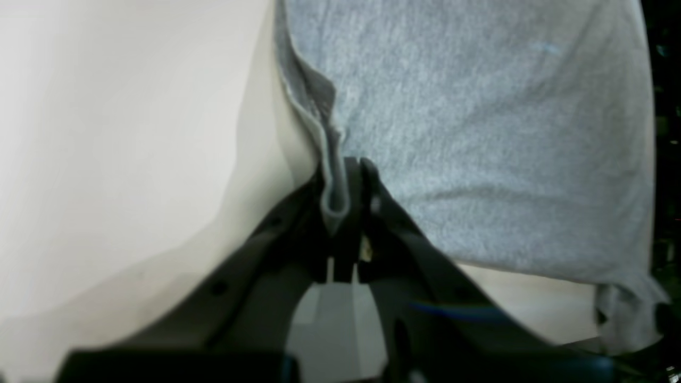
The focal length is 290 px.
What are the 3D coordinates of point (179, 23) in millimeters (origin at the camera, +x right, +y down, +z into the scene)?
(-63, -65, 108)

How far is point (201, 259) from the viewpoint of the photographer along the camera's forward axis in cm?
12.3

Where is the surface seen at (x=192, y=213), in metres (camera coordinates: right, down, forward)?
(-0.063, 0.008, 0.119)

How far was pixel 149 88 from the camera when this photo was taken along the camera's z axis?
106 millimetres

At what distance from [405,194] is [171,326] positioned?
0.12m

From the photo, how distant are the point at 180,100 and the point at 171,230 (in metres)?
0.05

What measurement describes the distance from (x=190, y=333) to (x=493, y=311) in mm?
58

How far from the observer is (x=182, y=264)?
0.393ft

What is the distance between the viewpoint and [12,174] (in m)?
0.09

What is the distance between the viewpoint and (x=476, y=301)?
0.06 metres

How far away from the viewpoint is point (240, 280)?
65 millimetres

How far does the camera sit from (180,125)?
11.2 centimetres

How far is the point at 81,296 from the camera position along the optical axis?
4.07 inches

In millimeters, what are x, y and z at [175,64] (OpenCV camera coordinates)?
(-65, -49, 109)

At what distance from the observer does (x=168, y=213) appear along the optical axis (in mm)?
114
